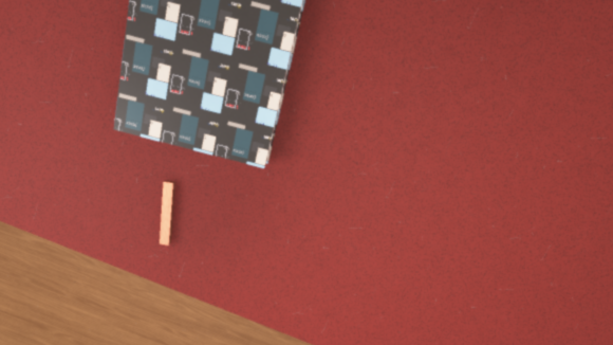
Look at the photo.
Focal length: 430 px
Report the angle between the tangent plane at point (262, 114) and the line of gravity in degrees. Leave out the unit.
90
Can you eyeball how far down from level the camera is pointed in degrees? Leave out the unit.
78
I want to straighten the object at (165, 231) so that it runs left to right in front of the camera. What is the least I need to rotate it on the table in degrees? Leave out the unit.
81
